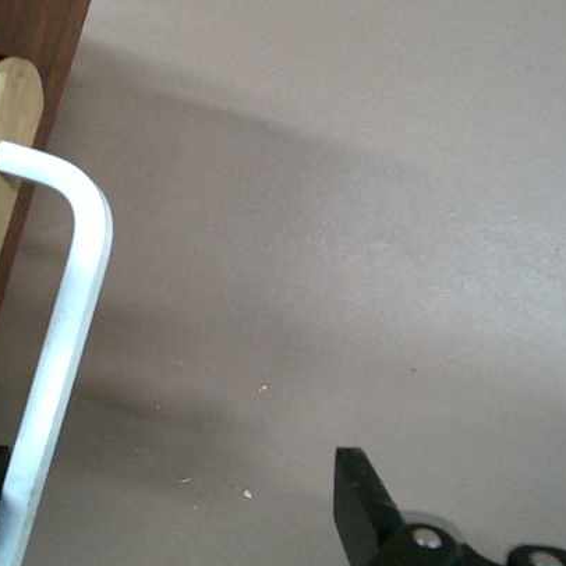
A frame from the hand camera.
Q1. left or right for the white bar handle at pixel (17, 161)
Options: right | left
A1. left

Q2. How much should the hand move up or down, in its own frame, to line up with the white bar handle at pixel (17, 161)?
Options: up: 9 centimetres | down: 9 centimetres
A2. up: 9 centimetres

